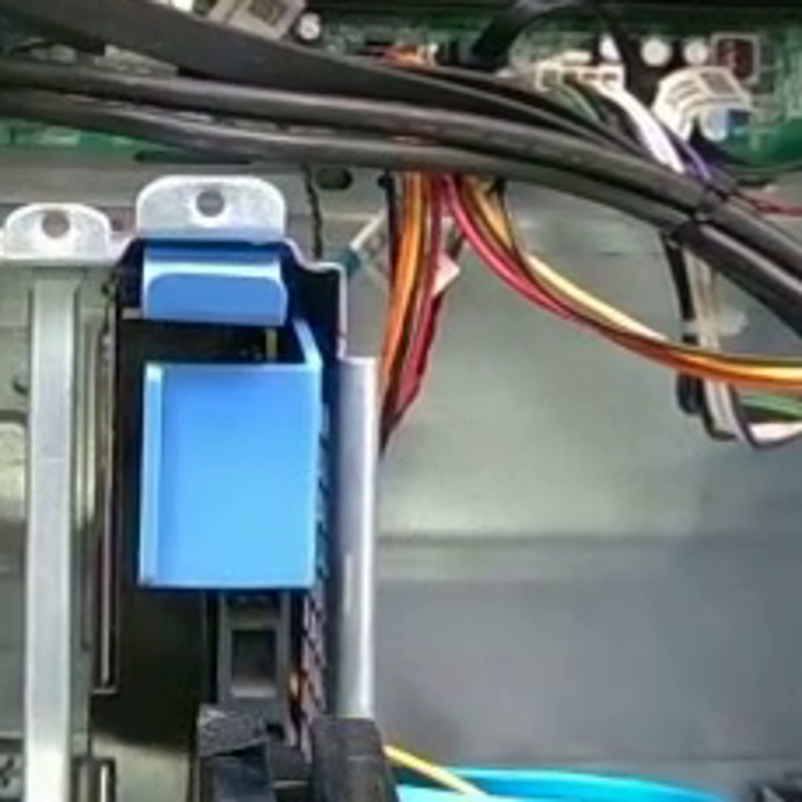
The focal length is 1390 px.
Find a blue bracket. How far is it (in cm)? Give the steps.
Pixel: (232, 432)
Opposite edges: (230, 590), (234, 250)
Size in the image = sqrt((234 - 230)^2 + (590 - 250)^2) = 340 px
Physical size ≈ 4.0 cm
Depth = focal length * physical size / size in the image = 1390 * 4.0 / 340 = 16.4 cm
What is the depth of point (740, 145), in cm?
31.2
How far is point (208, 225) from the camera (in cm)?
16.2
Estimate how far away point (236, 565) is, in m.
0.162
